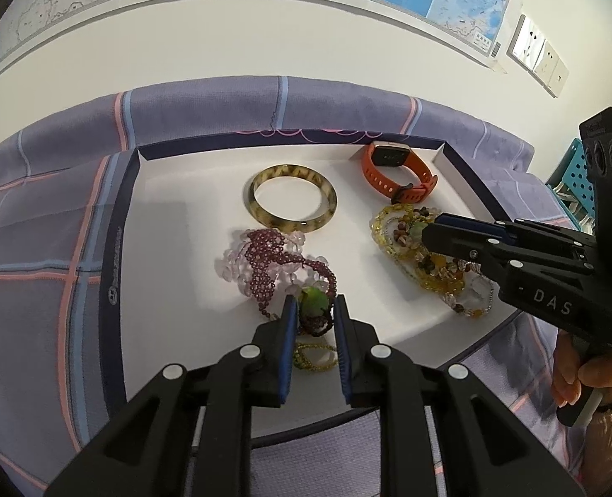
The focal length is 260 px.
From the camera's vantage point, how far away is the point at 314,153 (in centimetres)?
20.2

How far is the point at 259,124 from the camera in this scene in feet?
0.792

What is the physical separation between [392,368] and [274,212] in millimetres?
126

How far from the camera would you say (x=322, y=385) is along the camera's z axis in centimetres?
11.4

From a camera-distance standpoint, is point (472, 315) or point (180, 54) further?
point (180, 54)

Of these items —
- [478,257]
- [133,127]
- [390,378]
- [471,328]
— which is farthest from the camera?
[133,127]

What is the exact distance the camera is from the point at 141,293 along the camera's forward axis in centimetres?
11.9

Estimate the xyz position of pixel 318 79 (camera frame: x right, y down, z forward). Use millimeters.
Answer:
(12, -184, 234)

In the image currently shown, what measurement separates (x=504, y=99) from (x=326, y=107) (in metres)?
0.346

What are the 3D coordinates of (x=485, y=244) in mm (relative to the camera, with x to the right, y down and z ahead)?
(98, -1, 115)

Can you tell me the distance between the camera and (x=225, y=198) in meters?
0.167

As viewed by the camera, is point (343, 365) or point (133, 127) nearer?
point (343, 365)

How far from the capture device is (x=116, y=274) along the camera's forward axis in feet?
0.338

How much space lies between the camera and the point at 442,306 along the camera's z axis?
15.2 cm

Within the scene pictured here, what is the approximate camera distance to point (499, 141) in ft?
1.119

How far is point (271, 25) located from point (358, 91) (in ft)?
0.406

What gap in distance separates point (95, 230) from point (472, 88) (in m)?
0.483

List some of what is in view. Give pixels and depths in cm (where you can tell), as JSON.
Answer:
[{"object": "tortoiseshell bangle", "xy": [291, 196]}, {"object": "white tray floor", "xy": [180, 227], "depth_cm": 14.8}]
